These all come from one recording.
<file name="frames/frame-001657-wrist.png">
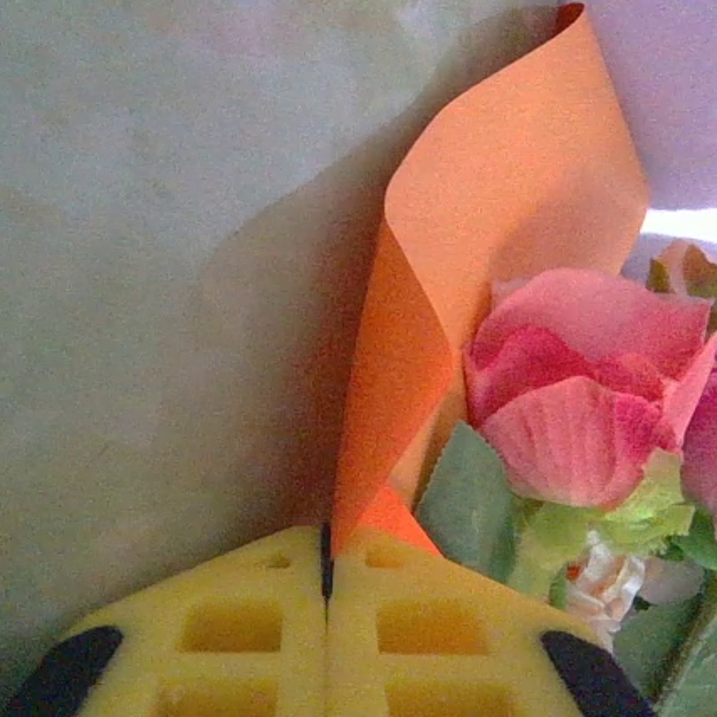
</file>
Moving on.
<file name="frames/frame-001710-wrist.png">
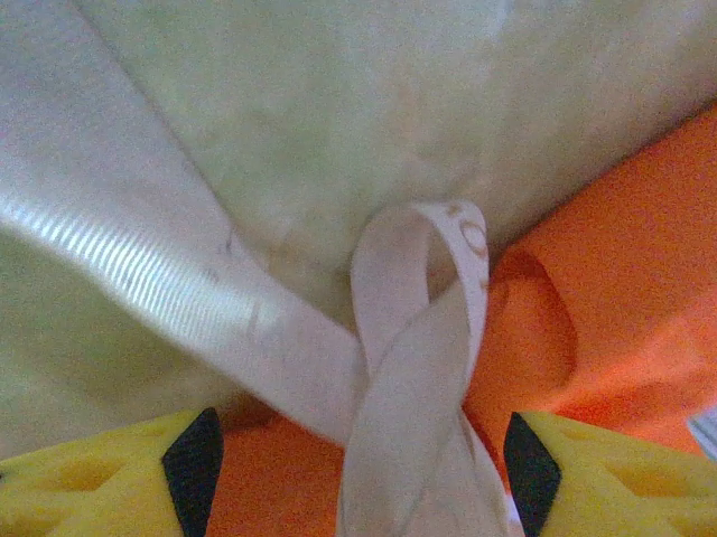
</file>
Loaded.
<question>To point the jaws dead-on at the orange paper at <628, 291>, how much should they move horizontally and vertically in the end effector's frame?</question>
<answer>Right by 2.7 inches / up by 0.5 inches.</answer>
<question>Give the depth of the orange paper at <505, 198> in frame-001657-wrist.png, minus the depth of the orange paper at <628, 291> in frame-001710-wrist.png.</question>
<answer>1.3 inches.</answer>
